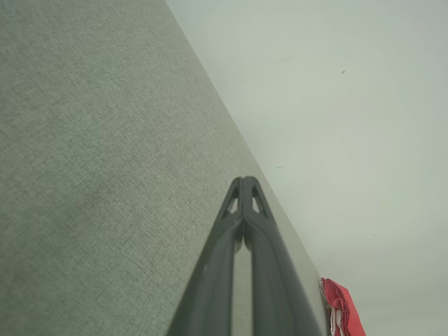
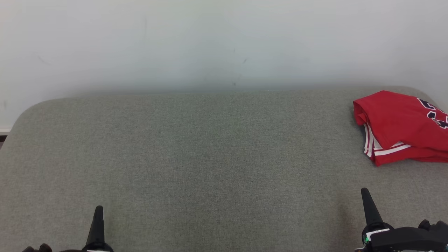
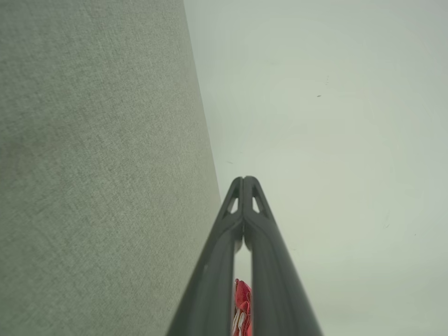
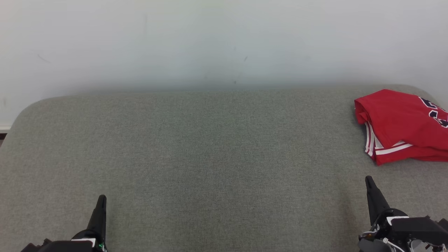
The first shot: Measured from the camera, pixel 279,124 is sixty-two centimetres away.
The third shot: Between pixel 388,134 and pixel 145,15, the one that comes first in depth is pixel 145,15.
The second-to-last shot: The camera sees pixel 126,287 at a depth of nineteen centimetres.
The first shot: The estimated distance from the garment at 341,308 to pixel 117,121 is sixty-three centimetres.
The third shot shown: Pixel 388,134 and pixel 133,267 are fifty-four centimetres apart.
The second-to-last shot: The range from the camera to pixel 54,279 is fourteen centimetres.
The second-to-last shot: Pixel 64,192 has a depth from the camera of fifteen centimetres.
